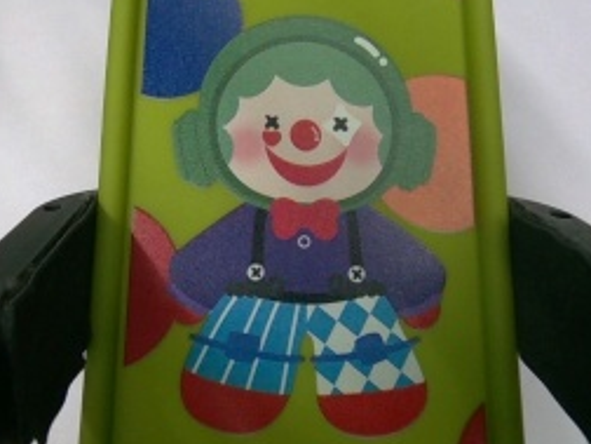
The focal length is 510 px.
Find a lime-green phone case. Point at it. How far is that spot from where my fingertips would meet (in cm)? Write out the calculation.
Where the fingertips would meet: at (286, 213), depth ≈ 11.2 cm
Lime-green phone case: at (303, 341), depth ≈ 7.7 cm
Ahead = object depth − fingertip depth = 7.7 − 11.2 = -3.5 cm
Right of the fingertips ≈ 0.0 cm
Down from the fingertips ≈ 1.7 cm
Distance = √(ahead² + right² + down²) = √((-3.5)² + 0.0² + 1.7²) = 3.9 cm
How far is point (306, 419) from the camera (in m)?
0.075
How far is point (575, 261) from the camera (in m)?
0.067
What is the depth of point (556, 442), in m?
0.149
